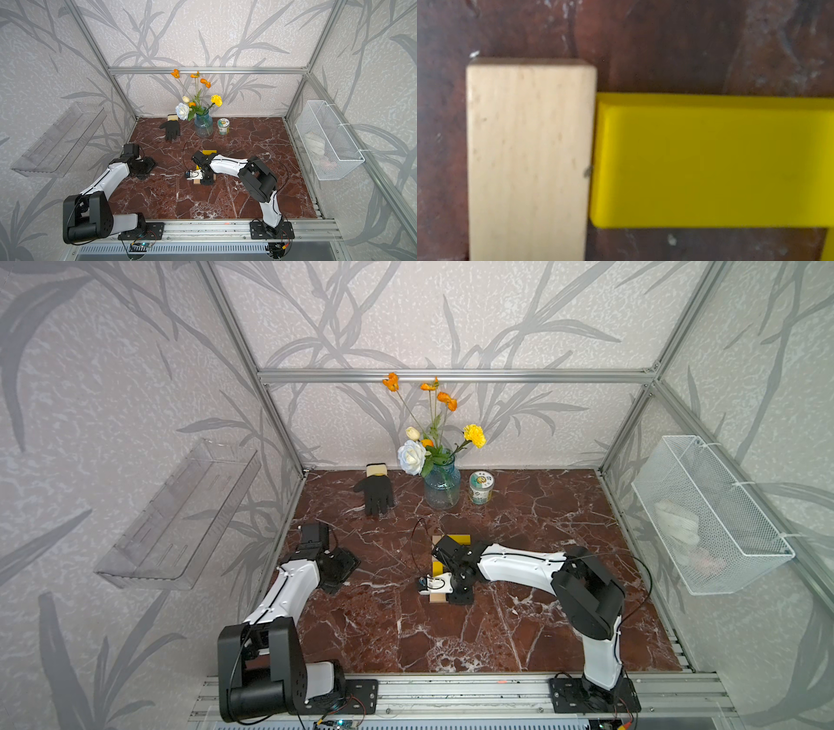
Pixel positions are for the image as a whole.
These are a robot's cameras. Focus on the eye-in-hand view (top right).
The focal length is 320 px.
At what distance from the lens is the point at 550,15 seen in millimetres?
78

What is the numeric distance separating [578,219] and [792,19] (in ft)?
0.250

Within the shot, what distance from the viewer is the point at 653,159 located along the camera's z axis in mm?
84

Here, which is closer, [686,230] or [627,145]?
[627,145]

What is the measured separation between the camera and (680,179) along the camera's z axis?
88mm

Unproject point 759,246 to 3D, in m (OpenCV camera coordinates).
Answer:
(0.039, 0.033, 0.124)

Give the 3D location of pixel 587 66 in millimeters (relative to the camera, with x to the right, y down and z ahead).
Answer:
(-9, -13, 72)

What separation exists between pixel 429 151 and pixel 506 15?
41 mm

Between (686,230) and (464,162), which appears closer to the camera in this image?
(464,162)

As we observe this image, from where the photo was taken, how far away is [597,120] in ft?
0.261

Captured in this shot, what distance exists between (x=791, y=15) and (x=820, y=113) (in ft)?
0.084

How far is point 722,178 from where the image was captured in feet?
0.302

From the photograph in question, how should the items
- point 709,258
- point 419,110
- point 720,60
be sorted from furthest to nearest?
point 709,258, point 720,60, point 419,110

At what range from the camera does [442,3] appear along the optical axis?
0.067m

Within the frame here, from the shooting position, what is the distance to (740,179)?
94mm

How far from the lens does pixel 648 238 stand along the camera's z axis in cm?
11.0

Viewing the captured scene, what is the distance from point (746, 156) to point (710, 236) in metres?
0.035
